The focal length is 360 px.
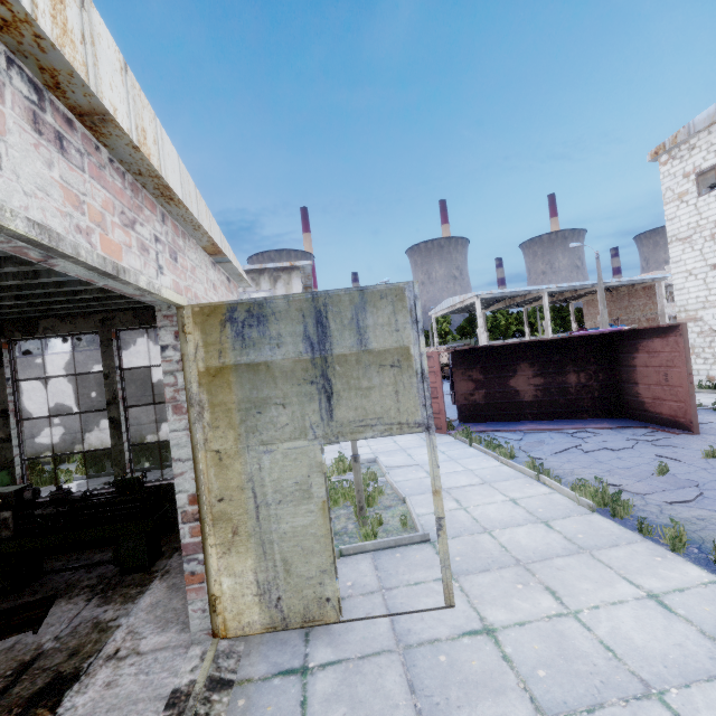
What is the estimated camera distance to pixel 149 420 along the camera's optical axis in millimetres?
16547

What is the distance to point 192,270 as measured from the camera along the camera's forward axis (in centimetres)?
470

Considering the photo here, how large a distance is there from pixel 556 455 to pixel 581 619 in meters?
6.22

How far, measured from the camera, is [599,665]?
3.38m

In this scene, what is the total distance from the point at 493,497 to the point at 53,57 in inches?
329

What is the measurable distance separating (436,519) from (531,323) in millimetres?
69145

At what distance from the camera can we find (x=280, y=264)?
55.7 feet

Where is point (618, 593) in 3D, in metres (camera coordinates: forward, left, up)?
(4.27, -3.10, -2.81)

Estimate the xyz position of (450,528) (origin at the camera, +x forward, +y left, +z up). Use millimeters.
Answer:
(6281, -1619, -2993)

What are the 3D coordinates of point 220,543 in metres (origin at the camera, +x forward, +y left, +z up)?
(4.11, 1.57, -2.12)

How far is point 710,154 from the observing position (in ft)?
48.5

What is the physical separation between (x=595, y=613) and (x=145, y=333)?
18.2m

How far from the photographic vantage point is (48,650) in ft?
14.0

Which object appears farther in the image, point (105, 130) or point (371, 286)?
point (371, 286)

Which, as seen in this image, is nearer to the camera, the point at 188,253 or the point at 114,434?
the point at 188,253

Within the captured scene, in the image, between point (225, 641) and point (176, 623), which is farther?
point (176, 623)

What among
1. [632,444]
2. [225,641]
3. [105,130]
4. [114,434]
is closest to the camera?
[105,130]

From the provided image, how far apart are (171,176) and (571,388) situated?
1361 centimetres

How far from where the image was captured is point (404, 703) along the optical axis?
323 centimetres

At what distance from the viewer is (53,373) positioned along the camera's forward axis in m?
16.1

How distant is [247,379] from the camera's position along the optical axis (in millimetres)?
4133

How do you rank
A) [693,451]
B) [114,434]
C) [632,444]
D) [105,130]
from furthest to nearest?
[632,444], [693,451], [114,434], [105,130]

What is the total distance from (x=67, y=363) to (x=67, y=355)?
35 centimetres
